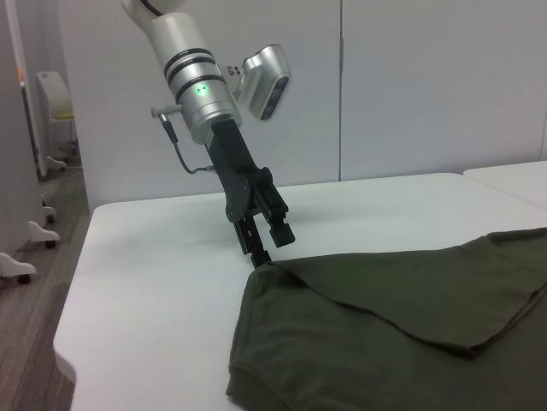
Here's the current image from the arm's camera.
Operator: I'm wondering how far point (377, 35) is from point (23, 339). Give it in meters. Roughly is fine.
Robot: They're about 1.61 m apart.
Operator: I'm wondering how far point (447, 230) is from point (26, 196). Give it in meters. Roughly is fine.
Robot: They're about 2.58 m apart.
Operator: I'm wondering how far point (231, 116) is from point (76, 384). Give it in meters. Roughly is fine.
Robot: They're about 0.29 m apart.
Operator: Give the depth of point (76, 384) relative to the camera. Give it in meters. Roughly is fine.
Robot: Depth: 0.37 m.
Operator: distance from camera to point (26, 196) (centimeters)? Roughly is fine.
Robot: 272 cm.
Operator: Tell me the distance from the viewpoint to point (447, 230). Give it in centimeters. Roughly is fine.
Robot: Point (447, 230) sits about 63 cm away.
